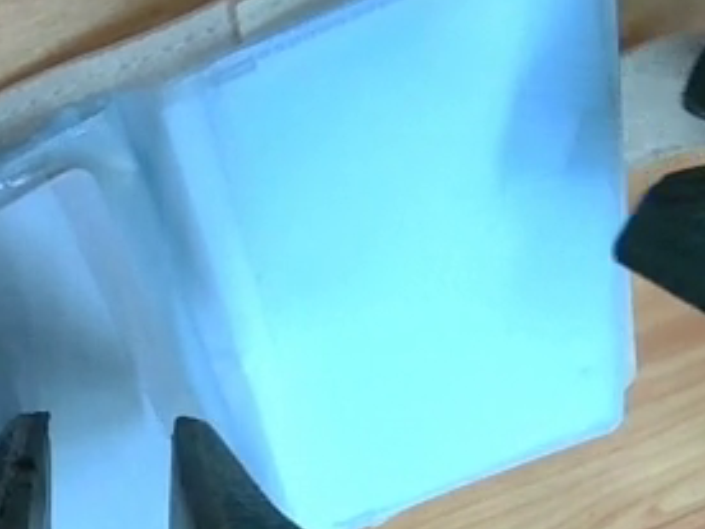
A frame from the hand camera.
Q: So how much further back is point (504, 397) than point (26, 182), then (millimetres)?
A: 59 millimeters.
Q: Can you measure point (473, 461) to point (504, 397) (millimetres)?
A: 13 millimeters.
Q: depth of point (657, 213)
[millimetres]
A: 150 millimeters.
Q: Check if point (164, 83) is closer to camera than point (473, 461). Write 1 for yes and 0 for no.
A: 1
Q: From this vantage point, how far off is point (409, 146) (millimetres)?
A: 165 millimeters.
